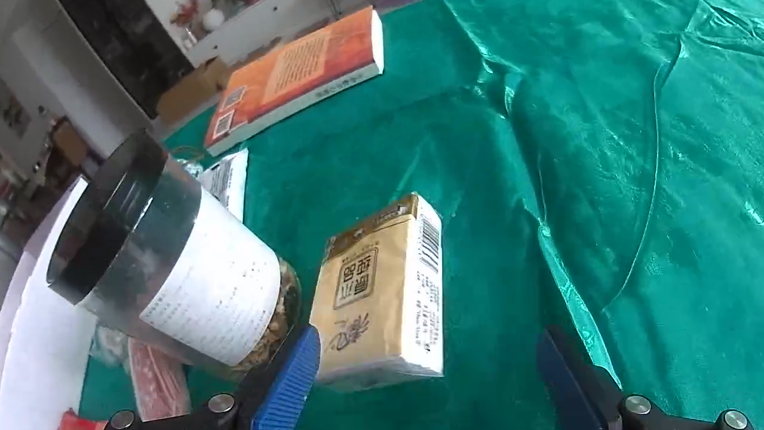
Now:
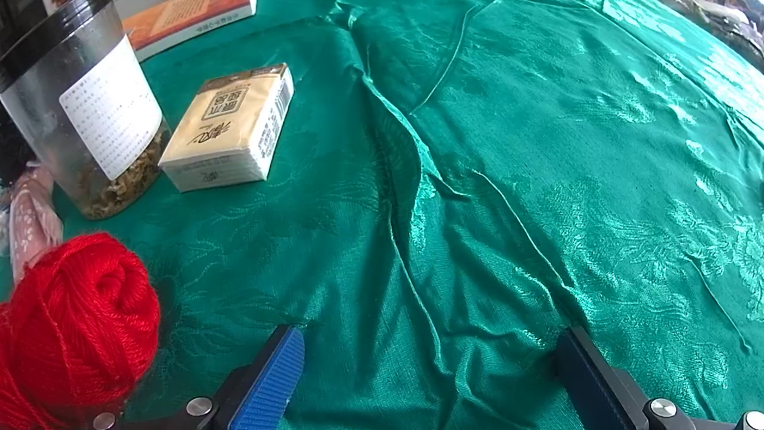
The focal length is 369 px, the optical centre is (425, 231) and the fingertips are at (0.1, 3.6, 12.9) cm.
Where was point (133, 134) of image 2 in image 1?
[246, 323]
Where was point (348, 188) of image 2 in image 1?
out of view
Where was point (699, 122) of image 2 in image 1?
out of view
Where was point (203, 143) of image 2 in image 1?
[343, 351]
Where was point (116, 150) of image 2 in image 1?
[229, 344]
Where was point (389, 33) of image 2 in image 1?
[566, 133]
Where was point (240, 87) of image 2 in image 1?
[368, 249]
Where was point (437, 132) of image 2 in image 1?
[634, 354]
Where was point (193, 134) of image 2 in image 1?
[329, 335]
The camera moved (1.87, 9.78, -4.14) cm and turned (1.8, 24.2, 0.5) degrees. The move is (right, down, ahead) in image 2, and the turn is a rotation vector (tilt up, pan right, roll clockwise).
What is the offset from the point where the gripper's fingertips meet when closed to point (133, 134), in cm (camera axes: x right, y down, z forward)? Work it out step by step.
In image 1: (246, 323)
Lens distortion: too large to triangulate
Depth ~ 14.3 cm
Right of the camera ~ -15.3 cm
Down from the camera ~ -5.1 cm
Offset = (right, down, depth) - fingertips = (-15.3, -5.1, 14.3) - (0.1, 3.6, 12.9) = (-15.4, -8.7, 1.4) cm
Would closing now pinch that exact spot? no
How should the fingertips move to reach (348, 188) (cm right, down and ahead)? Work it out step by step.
In image 1: out of view, so can't triangulate
Depth ~ 15.7 cm
Right of the camera = (x - centre x) * depth / focal length = (348 - 425) * 15.7 / 369 = -3.3 cm
Down from the camera = (y - centre y) * depth / focal length = (188 - 231) * 15.7 / 369 = -1.8 cm
Offset = (right, down, depth) - fingertips = (-3.3, -1.8, 15.7) - (0.1, 3.6, 12.9) = (-3.4, -5.4, 2.8) cm
Would closing now pinch that exact spot? no
